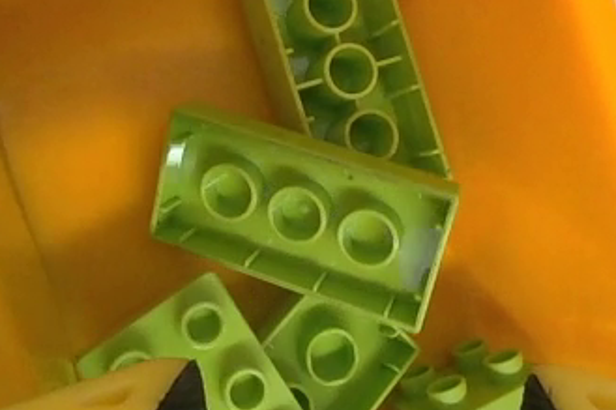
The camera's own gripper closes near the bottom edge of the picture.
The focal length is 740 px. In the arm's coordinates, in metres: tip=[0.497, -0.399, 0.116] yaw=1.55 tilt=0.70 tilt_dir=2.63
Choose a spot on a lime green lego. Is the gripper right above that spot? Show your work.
Lime green lego: at (341, 225)
Spot straight below the gripper: (247, 337)
Error right in the picture: about 0.018 m
Error up in the picture: about 0.023 m
Picture right, in the arm's axes = (cos(yaw), sin(yaw)) = (cos(1.55), sin(1.55)) = (0.021, 1.000)
Picture up, in the arm's axes = (-sin(yaw), cos(yaw)) = (-1.000, 0.021)
Move = error right * picture right + error up * picture up = 0.018 * (0.021, 1.000) + 0.023 * (-1.000, 0.021) = (-0.023, 0.018) m
Goal = tip + move = (0.497, -0.399) + (-0.023, 0.018) = (0.474, -0.381) m
Distance to move = sqrt((-0.023)^2 + 0.018^2) = 0.029 m
Lined up (within 0.02 m)? 0.029 >= 0.02, so no
